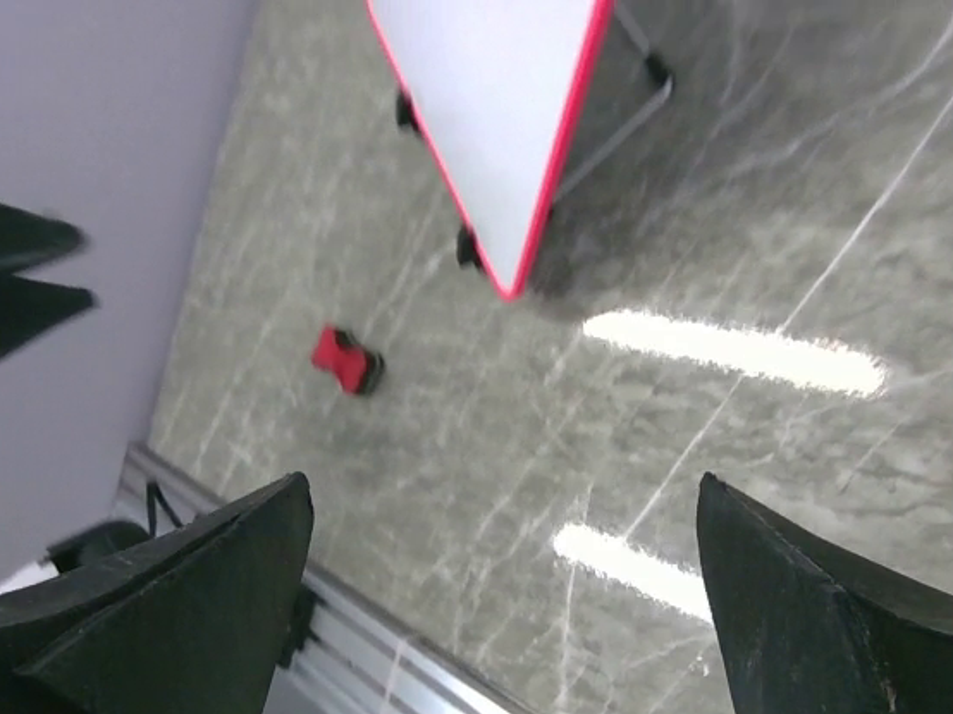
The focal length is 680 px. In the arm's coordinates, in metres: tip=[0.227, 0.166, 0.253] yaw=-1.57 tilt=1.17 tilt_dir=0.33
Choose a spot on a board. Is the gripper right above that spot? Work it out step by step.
Board: pixel (499, 124)
Spot straight below the gripper: (815, 516)
Offset right in the image ~ -0.138 m
Offset up in the image ~ 0.229 m
Image right, in the arm's axes = (cos(yaw), sin(yaw)) = (cos(-1.57), sin(-1.57)) = (0.001, -1.000)
Image up, in the arm's axes = (-sin(yaw), cos(yaw)) = (1.000, 0.001)
Move = offset right * image right + offset up * image up = -0.138 * (0.001, -1.000) + 0.229 * (1.000, 0.001) = (0.229, 0.138) m
Target = tip + move = (0.227, 0.166) + (0.229, 0.138) = (0.456, 0.304) m
Length of the move = sqrt(0.229**2 + 0.138**2) = 0.267 m
Lined up (within 0.02 m)? 0.267 >= 0.02, so no
